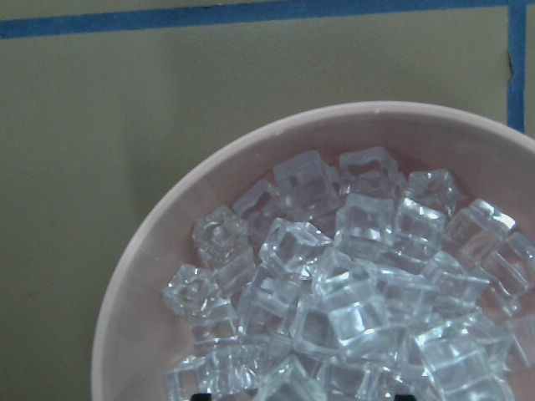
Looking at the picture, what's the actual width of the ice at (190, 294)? Something like 2.2 centimeters.
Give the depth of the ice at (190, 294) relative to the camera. Around 18.0 centimeters.
